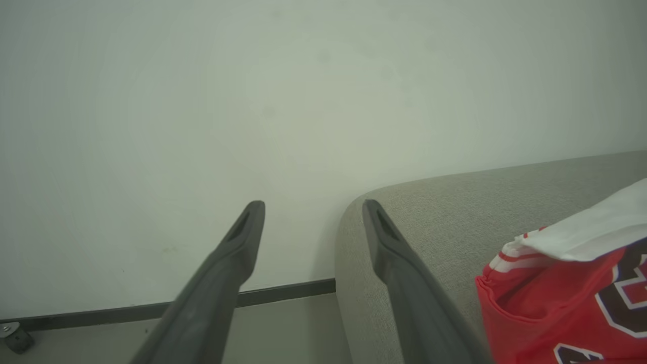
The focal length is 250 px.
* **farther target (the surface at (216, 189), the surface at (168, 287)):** the surface at (168, 287)
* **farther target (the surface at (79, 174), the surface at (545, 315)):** the surface at (79, 174)
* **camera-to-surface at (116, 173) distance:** 0.454m
